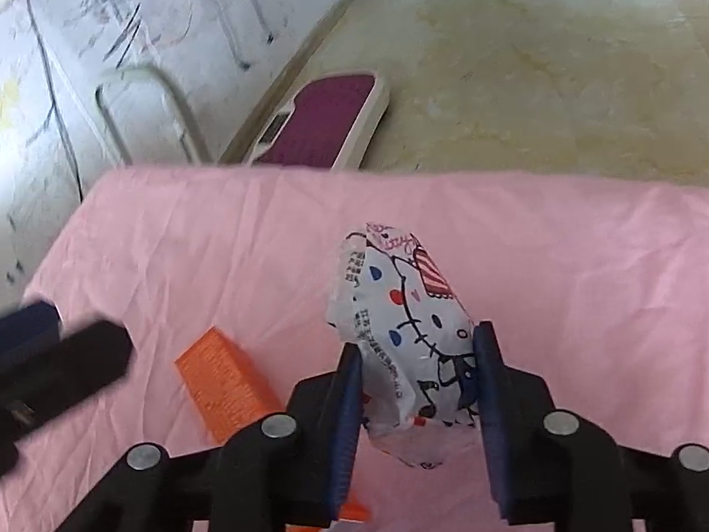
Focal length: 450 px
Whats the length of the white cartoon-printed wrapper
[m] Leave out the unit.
0.066
